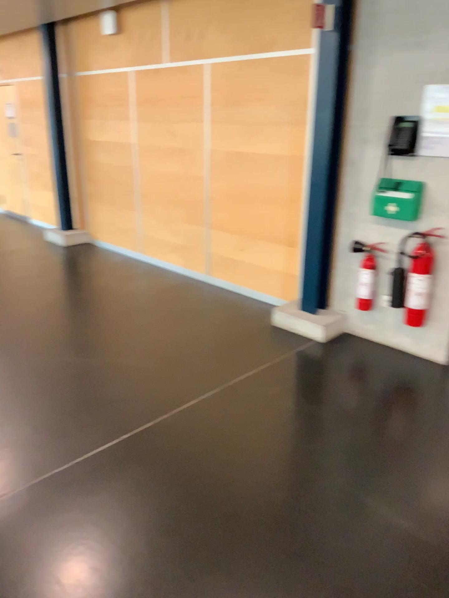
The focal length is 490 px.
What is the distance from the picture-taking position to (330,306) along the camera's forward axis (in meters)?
3.91

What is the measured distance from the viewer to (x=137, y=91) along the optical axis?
4.97 meters

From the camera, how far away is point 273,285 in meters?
4.48

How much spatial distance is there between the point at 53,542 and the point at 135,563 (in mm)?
352

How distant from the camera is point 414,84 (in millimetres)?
3152

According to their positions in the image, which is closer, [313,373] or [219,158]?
[313,373]

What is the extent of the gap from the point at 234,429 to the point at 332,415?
22.8 inches

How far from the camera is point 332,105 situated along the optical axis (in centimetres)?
345

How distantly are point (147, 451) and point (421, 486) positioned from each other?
1.32 m

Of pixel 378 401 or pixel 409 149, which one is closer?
pixel 378 401

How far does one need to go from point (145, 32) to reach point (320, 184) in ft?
8.30

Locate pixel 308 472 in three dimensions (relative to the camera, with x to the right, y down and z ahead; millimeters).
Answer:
(407, 859, 2365)

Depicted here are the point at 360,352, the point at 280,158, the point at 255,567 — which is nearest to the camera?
the point at 255,567

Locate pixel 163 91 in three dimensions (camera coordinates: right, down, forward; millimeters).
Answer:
(-572, -1927, 4727)

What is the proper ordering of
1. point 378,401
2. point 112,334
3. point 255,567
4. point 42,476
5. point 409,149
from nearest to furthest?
point 255,567 → point 42,476 → point 378,401 → point 409,149 → point 112,334

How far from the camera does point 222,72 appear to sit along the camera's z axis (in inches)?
167

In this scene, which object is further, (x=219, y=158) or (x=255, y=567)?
(x=219, y=158)

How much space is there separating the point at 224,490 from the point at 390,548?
725mm

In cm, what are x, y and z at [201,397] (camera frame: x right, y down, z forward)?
(-14, 64, 300)

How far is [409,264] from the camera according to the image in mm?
3275

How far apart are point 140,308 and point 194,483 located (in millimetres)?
2281

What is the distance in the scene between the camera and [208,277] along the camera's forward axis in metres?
4.95

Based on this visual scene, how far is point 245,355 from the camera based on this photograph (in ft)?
11.6
